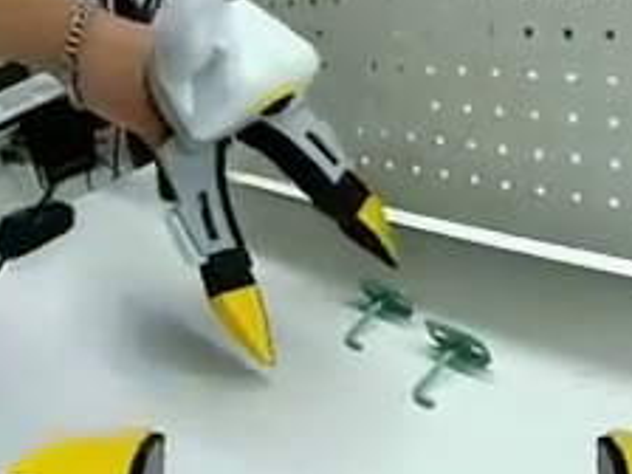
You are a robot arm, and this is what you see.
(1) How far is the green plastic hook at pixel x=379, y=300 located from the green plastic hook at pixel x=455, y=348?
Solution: 74 mm
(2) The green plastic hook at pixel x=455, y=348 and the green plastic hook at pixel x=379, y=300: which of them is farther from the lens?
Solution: The green plastic hook at pixel x=379, y=300
